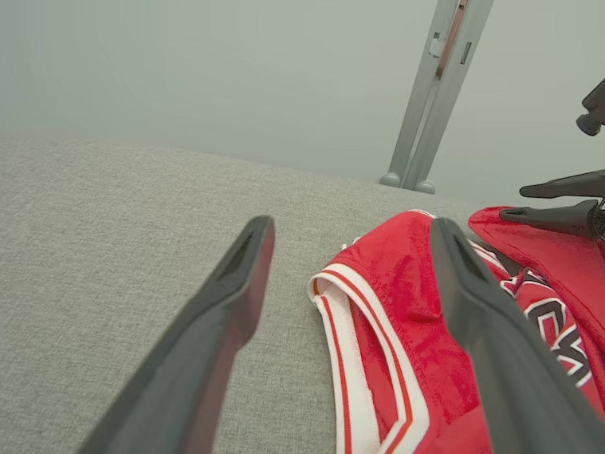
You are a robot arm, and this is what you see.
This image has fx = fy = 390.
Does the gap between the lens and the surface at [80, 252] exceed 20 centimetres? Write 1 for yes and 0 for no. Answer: 1
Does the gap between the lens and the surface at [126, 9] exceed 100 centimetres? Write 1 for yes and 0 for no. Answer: 0
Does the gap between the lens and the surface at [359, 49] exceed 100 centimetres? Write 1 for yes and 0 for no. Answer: 0
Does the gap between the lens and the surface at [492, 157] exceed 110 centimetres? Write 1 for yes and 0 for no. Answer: 0
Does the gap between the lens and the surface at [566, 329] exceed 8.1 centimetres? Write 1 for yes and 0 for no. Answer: 1
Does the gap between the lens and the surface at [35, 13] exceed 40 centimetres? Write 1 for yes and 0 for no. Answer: 1
